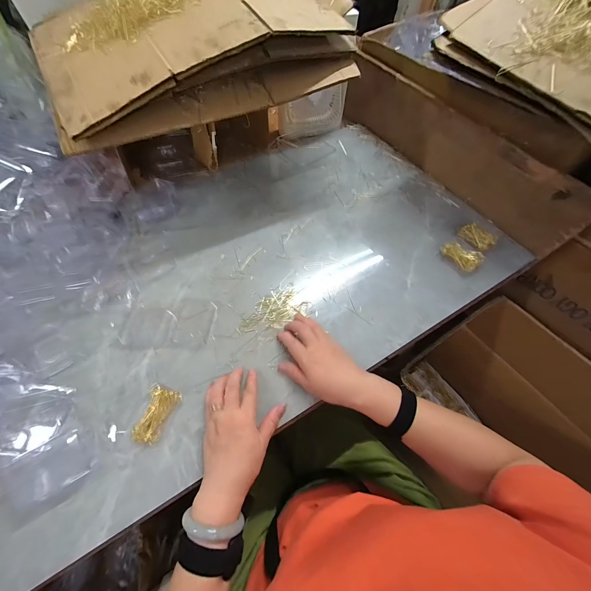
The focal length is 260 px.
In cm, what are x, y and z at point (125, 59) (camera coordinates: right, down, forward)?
(-26.8, -37.3, 41.6)

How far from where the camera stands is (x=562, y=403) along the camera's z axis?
608mm

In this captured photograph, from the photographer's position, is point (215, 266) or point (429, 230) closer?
point (215, 266)

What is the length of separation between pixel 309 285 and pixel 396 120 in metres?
0.589

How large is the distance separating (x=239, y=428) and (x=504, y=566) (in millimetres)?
263

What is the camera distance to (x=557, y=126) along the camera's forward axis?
43.9 cm

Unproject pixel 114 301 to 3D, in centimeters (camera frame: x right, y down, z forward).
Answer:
(-32.1, 1.1, 46.9)

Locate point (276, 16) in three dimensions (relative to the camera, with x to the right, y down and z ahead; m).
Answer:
(-0.030, -0.445, 0.420)

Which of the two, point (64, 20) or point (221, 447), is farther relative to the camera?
point (64, 20)

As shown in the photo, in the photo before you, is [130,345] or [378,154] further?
[378,154]

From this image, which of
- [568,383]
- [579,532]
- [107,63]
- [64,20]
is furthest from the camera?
[568,383]

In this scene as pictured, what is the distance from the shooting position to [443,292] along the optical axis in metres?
0.508

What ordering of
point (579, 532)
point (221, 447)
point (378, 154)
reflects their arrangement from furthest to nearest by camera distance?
point (378, 154)
point (221, 447)
point (579, 532)

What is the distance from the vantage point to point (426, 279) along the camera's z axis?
0.525 metres

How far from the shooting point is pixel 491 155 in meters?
0.569

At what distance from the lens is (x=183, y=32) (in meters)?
0.410

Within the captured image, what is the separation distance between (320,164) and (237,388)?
23.92 inches

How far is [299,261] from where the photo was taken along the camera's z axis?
528mm

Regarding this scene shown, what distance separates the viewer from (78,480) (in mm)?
334

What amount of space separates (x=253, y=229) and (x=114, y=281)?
281 mm

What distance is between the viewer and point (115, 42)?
1.414 feet

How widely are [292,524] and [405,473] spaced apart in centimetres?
23.7

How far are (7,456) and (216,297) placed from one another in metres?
0.325
